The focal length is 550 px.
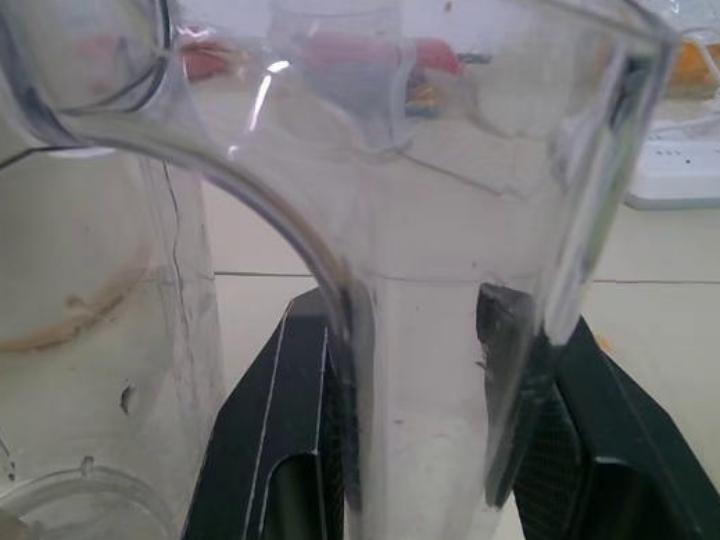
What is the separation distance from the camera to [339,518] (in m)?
0.072

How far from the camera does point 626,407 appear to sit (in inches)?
2.66

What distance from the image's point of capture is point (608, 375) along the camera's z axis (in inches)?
2.79

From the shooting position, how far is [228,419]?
6.2 cm

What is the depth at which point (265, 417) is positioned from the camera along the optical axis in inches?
2.45

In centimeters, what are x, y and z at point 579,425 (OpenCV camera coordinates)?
(2.6, 1.8, 6.5)

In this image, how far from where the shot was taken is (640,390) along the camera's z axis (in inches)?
2.74

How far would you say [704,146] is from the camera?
39.3cm

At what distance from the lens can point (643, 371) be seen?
9.28 inches

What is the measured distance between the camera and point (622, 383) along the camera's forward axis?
0.070 metres
